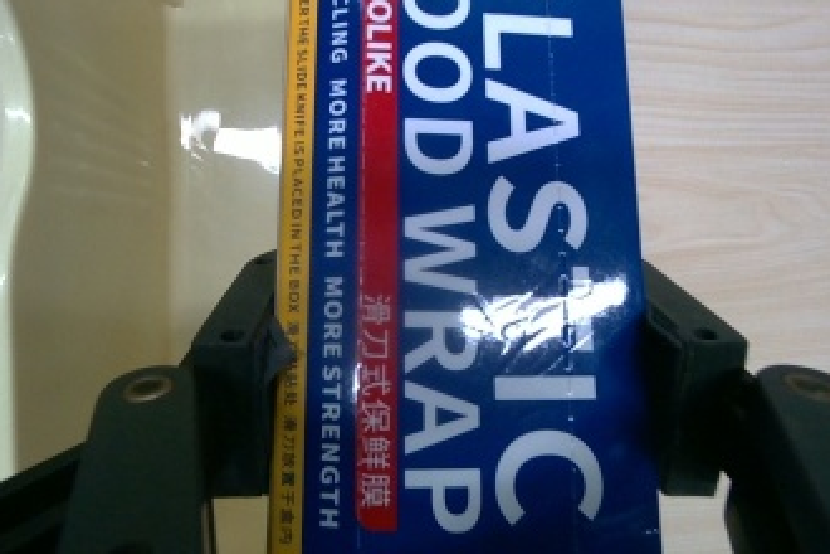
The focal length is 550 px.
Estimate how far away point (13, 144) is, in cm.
15.4
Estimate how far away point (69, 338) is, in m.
0.178
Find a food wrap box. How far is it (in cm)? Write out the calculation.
Pixel: (464, 434)
Edges: (280, 251), (637, 251)
Size in pixels = 637 − 280 = 357 px
Actual size ≈ 5.5 cm
Distance from the camera = focal length × actual size ÷ size in pixels = 550 × 5.5 ÷ 357 = 8.5 cm
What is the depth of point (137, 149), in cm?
25.1
